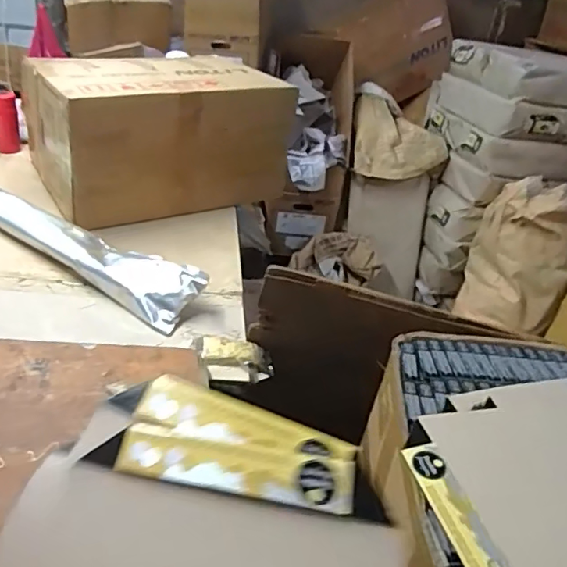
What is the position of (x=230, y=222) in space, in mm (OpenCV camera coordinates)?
(-140, -161, 1320)

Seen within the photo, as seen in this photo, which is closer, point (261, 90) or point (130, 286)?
point (130, 286)

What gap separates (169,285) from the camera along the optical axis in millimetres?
992

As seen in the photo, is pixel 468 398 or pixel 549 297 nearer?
pixel 468 398

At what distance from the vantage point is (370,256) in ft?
8.102

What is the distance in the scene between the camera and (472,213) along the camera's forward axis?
2301 mm

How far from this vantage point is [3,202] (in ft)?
3.853

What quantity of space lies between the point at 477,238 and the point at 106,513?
7.063 ft

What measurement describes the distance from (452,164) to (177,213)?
1509 millimetres

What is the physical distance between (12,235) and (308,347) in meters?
0.735

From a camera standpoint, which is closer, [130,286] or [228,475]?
[228,475]

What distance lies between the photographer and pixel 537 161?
6.961 ft

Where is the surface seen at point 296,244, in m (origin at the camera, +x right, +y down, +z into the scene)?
(0.049, -0.199, 2.483)

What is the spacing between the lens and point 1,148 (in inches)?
62.25

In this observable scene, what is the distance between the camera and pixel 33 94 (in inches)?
50.34

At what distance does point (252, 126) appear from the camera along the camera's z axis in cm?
132.7

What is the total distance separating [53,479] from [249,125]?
1085 millimetres

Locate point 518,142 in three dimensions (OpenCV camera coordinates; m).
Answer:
(0.890, -0.559, 2.111)

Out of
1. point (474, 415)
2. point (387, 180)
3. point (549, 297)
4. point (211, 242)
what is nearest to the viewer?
point (474, 415)

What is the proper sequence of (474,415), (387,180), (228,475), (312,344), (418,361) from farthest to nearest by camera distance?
1. (387,180)
2. (312,344)
3. (418,361)
4. (474,415)
5. (228,475)

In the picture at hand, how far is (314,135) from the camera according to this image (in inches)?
92.28

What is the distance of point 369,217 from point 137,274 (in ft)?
5.656

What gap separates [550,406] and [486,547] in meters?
0.242
